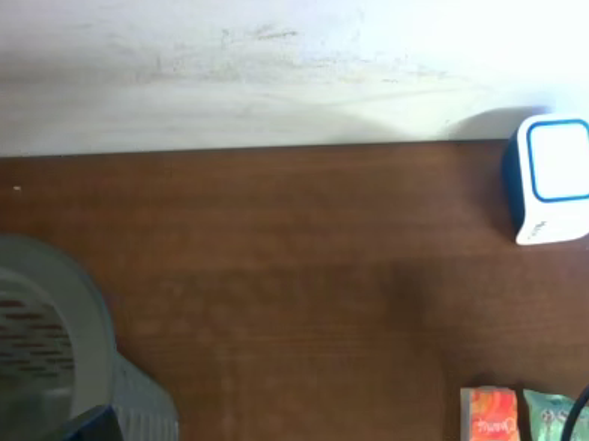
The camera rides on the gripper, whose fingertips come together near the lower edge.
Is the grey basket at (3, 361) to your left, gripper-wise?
yes
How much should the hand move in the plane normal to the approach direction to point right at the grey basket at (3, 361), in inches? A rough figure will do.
left 12 inches, then down 7 inches
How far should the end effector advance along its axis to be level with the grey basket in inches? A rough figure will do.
10 inches
